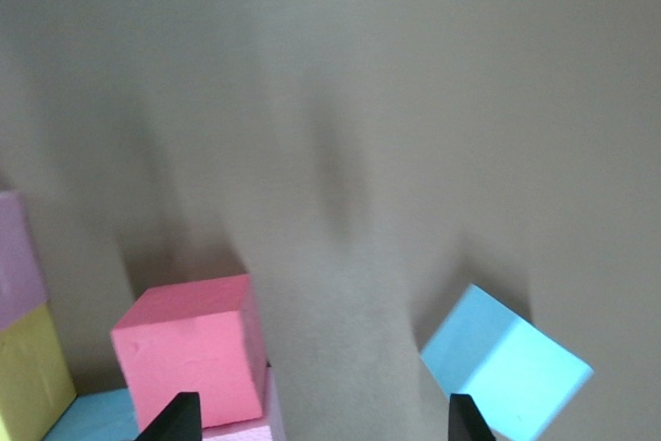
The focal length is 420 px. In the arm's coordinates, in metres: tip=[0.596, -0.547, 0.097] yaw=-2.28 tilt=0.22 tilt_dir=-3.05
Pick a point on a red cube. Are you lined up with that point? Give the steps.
Red cube: pixel (190, 346)
Where the gripper would land: (307, 318)
Gap right in the image ≈ -0.059 m
Gap up in the image ≈ 0.013 m, ignoring height (the point only appears below the landing spot because of the viewpoint)
Image right, in the arm's axes = (cos(yaw), sin(yaw)) = (cos(-2.28), sin(-2.28)) = (-0.651, -0.759)
Image up, in the arm's axes = (-sin(yaw), cos(yaw)) = (0.759, -0.651)
Move = gap right × image right + gap up × image up = -0.059 × (-0.651, -0.759) + 0.013 × (0.759, -0.651) = (0.048, 0.036) m
New position = tip + move = (0.596, -0.547) + (0.048, 0.036) = (0.644, -0.511) m
Length of the move = √(0.048² + 0.036²) = 0.060 m
Lined up (within 0.02 m)? 0.060 ≥ 0.02, so no
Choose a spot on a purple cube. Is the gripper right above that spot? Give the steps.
Purple cube: pixel (16, 254)
Where the gripper would land: (307, 318)
Gap right in the image ≈ -0.148 m
Gap up in the image ≈ 0.053 m
Image right, in the arm's axes = (cos(yaw), sin(yaw)) = (cos(-2.28), sin(-2.28)) = (-0.651, -0.759)
Image up, in the arm's axes = (-sin(yaw), cos(yaw)) = (0.759, -0.651)
Move = gap right × image right + gap up × image up = -0.148 × (-0.651, -0.759) + 0.053 × (0.759, -0.651) = (0.137, 0.078) m
New position = tip + move = (0.596, -0.547) + (0.137, 0.078) = (0.733, -0.469) m
Length of the move = √(0.137² + 0.078²) = 0.158 m
Lined up (within 0.02 m)? 0.158 ≥ 0.02, so no
